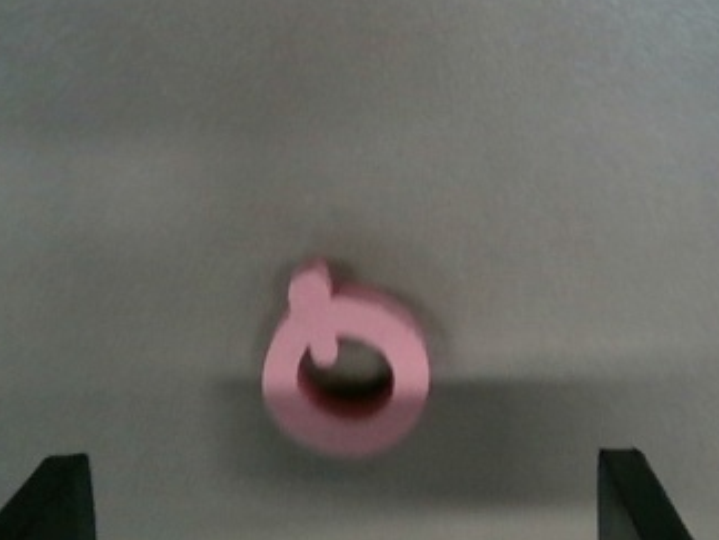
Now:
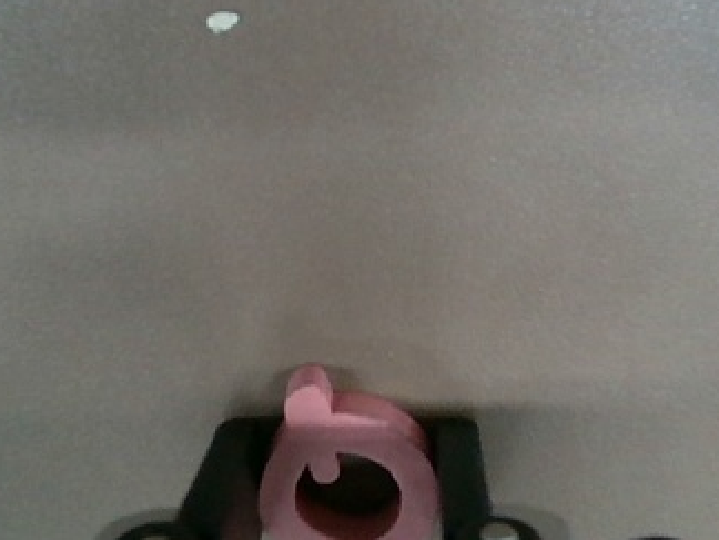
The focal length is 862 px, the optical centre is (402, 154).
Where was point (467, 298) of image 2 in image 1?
[439, 193]
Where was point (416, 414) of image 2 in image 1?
[394, 301]
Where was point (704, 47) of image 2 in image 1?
out of view
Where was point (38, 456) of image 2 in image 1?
[54, 342]
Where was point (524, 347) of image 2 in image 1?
[492, 239]
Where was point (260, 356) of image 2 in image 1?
[253, 247]
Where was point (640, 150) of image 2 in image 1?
[592, 55]
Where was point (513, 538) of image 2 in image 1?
on the gripper
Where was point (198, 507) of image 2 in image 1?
on the gripper
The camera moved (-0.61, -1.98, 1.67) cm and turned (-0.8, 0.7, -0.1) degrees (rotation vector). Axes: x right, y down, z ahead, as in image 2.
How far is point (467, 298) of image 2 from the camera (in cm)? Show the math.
Same point in image 1: (439, 193)
Lens distortion: small
Corrected for the turn = (439, 193) rotated by (0.8, -0.7, 0.1) degrees = (428, 181)
Shift in y = 181 - 298 = -117 px
Pixels from centre = 181 - 154 = 27 px
Depth = (focal length · move down - pixels from centre · move ahead) / shift = (862 · (-1.98) - 27 · 1.67) / (-117) = (-1706.76 - 45.09) / (-117) = -1751.85 / (-117) = 15.0 cm
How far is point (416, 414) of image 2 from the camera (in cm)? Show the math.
Same point in image 1: (394, 301)
Lens distortion: small
Corrected for the turn = (394, 301) rotated by (0.8, -0.7, 0.1) degrees = (383, 289)
Shift in y = 289 - 414 = -125 px
Pixels from centre = 289 - 154 = 135 px
Depth = (focal length · move down - pixels from centre · move ahead) / shift = (862 · (-1.98) - 135 · 1.67) / (-125) = (-1706.76 - 225.45) / (-125) = -1932.21 / (-125) = 15.5 cm
